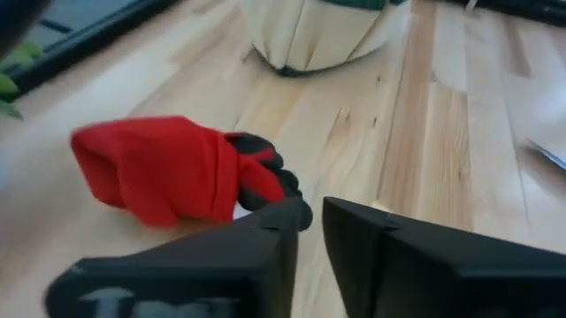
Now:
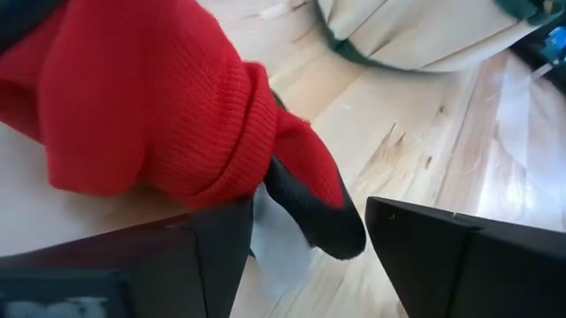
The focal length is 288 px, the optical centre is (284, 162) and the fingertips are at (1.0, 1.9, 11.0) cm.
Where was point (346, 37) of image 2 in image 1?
[284, 64]
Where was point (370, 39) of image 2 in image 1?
[300, 58]
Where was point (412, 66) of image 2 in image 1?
[340, 61]
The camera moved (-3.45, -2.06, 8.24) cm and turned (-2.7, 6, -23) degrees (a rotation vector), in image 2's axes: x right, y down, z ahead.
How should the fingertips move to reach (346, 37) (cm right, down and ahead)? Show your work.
Same point in image 1: (284, 64)
Lens distortion: small
Corrected for the turn = (284, 64) rotated by (2.7, -6, 23) degrees = (296, 51)
Shift in x = 296 - 346 = -50 px
Pixels from centre = 296 - 284 = 12 px
Depth = (focal length * move right - pixels from centre * move ahead) / shift = (288 * (-3.45) - 12 * 8.24) / (-50) = (-993.6 - 98.88) / (-50) = -1092.48 / (-50) = 21.8 cm
Right of the camera = (x - centre x) * depth / focal length = (346 - 284) * 21.8 / 288 = 4.7 cm
Down from the camera = (y - centre y) * depth / focal length = (37 - 162) * 21.8 / 288 = -9.5 cm
Offset = (right, down, depth) - fingertips = (4.7, -9.5, 21.8) - (1.0, 1.9, 11.0) = (3.7, -11.4, 10.8) cm
Between the fingers? no
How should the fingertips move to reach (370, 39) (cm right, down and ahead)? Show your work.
Same point in image 1: (300, 58)
Lens distortion: small
Corrected for the turn = (300, 58) rotated by (2.7, -6, 23) degrees = (313, 52)
Shift in x = 313 - 370 = -57 px
Pixels from centre = 313 - 284 = 29 px
Depth = (focal length * move right - pixels from centre * move ahead) / shift = (288 * (-3.45) - 29 * 8.24) / (-57) = (-993.6 - 238.96) / (-57) = -1232.56 / (-57) = 21.6 cm
Right of the camera = (x - centre x) * depth / focal length = (370 - 284) * 21.6 / 288 = 6.5 cm
Down from the camera = (y - centre y) * depth / focal length = (39 - 162) * 21.6 / 288 = -9.2 cm
Offset = (right, down, depth) - fingertips = (6.5, -9.2, 21.6) - (1.0, 1.9, 11.0) = (5.5, -11.1, 10.6) cm
Between the fingers? no
